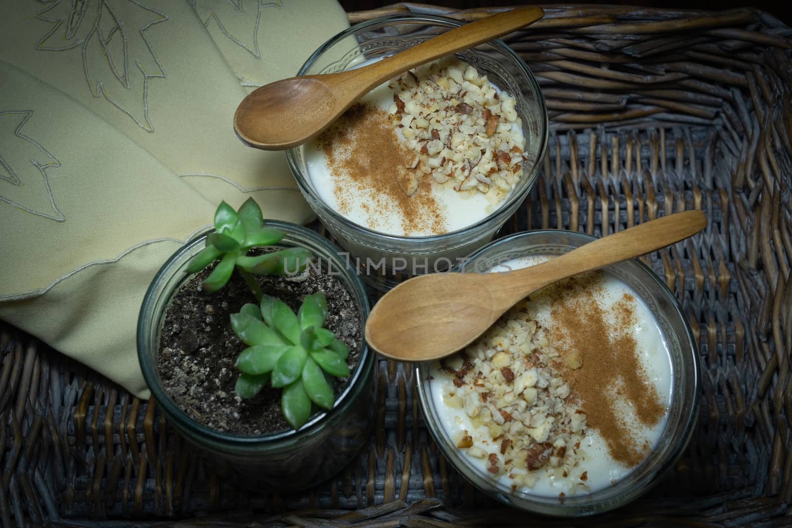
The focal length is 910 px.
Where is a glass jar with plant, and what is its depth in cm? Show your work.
Pixel: (261, 349)
Edge pixels: (219, 207), (307, 487)
Span in pixels = √((307 - 219)² + (487 - 207)²) = 294 px
True span ≈ 10.0 cm
Distance from the camera = focal length × true span / span in pixels = 910 × 10.0 / 294 = 31.0 cm
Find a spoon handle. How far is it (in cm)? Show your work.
Pixel: (599, 254)
Edge pixels: (493, 292), (705, 216)
Span in pixels = √((705 - 493)² + (292 - 216)²) = 225 px
True span ≈ 8.2 cm
Distance from the camera = focal length × true span / span in pixels = 910 × 8.2 / 225 = 33.2 cm
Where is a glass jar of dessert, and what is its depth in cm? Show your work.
Pixel: (566, 387)
Edge pixels: (467, 477), (668, 292)
Span in pixels = √((668 - 467)² + (477 - 292)²) = 273 px
True span ≈ 9.9 cm
Distance from the camera = focal length × true span / span in pixels = 910 × 9.9 / 273 = 33.0 cm
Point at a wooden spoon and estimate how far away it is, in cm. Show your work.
Pixel: (489, 296)
Edge pixels: (366, 339), (706, 217)
Span in pixels = √((706 - 366)² + (339 - 217)²) = 361 px
True span ≈ 12.9 cm
Distance from the camera = focal length × true span / span in pixels = 910 × 12.9 / 361 = 32.5 cm
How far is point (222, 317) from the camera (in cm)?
32.3
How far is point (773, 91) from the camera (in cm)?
39.0
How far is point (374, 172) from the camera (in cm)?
36.3
